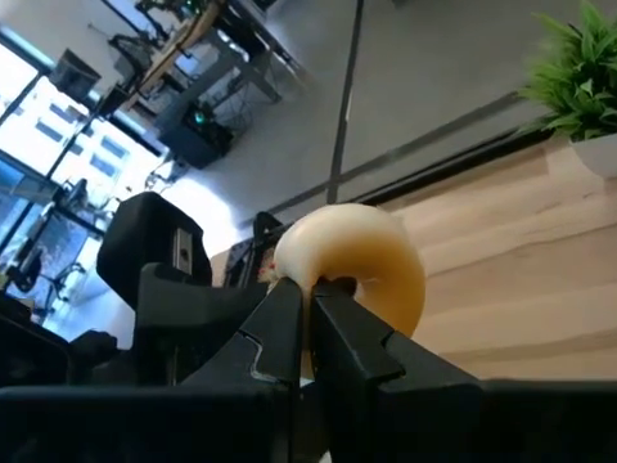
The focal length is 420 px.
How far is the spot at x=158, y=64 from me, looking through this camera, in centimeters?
323.9 cm
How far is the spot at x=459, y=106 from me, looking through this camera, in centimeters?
195.0 cm
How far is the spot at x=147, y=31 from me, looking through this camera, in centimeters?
354.3 cm
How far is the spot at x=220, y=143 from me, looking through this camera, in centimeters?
352.1 cm
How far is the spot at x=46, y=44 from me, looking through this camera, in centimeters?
391.4 cm
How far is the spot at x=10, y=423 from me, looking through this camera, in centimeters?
3.2 cm
